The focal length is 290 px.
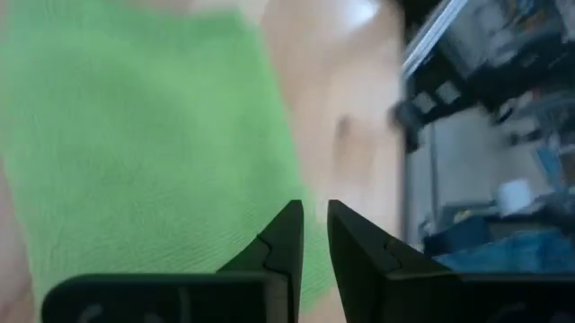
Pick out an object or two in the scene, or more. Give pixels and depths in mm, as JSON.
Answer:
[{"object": "green cloth", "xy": [135, 143], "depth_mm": 140}]

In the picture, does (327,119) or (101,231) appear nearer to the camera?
(101,231)

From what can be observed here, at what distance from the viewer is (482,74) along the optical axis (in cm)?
50.2

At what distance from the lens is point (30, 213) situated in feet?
0.36

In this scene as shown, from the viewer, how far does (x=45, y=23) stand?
0.428 feet

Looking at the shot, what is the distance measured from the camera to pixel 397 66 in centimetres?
35.2

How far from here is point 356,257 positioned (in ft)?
0.24

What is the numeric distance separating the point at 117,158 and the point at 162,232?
0.04 m

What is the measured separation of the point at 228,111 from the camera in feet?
0.59

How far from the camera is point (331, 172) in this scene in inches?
8.78

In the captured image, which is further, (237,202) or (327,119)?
(327,119)

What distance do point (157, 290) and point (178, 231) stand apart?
0.373 feet

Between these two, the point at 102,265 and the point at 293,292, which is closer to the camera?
the point at 293,292

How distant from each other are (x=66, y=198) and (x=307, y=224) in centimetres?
13.1

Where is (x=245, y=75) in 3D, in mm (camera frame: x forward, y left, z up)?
(197, 30, 60)

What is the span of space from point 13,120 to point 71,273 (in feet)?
0.21

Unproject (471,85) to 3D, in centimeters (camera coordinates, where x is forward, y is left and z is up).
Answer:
(50.3, -31.7, 13.7)

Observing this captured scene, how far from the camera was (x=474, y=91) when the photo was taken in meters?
0.51
